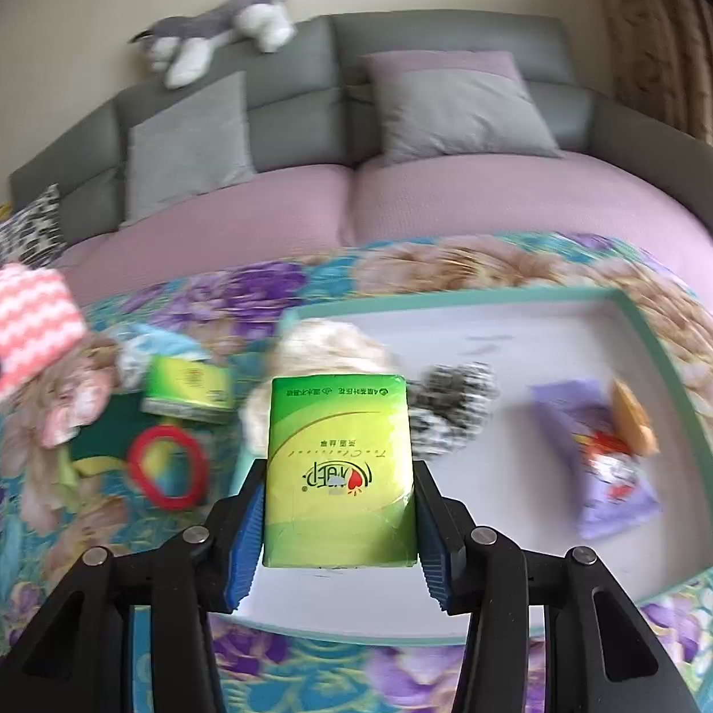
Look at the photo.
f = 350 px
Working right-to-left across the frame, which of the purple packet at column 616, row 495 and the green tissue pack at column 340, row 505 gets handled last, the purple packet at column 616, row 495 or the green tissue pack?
the green tissue pack
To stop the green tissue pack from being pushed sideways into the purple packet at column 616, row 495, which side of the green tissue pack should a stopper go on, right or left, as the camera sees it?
right
